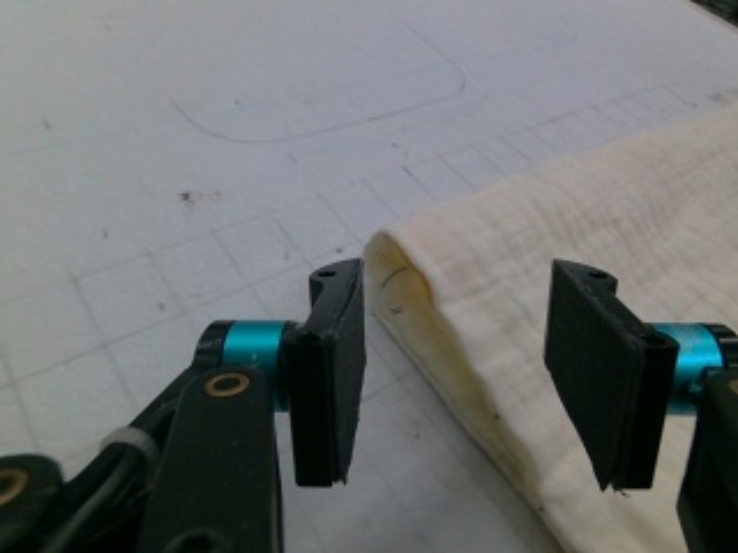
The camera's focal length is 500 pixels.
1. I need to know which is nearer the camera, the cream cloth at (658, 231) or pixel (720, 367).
Pixel (720, 367)
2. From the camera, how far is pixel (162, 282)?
14.7 cm
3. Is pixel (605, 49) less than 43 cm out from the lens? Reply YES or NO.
YES
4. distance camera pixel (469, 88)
25.3 cm
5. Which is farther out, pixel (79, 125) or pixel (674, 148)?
Pixel (674, 148)
